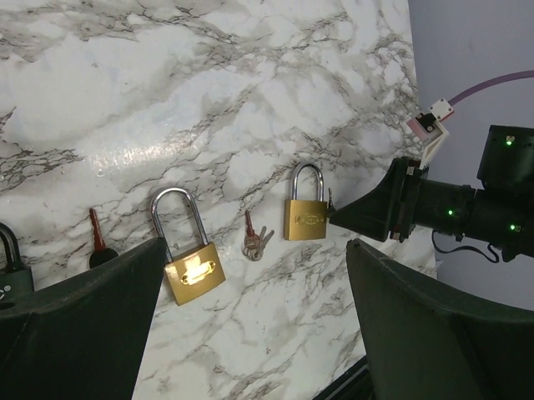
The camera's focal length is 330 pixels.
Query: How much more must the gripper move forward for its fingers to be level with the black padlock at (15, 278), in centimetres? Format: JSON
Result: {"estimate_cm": 2.8}
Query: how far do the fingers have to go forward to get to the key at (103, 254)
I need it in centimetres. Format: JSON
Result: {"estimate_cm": 6.5}
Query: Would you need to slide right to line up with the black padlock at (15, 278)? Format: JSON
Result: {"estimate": false}
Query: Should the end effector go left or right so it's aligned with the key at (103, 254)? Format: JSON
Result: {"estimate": "left"}
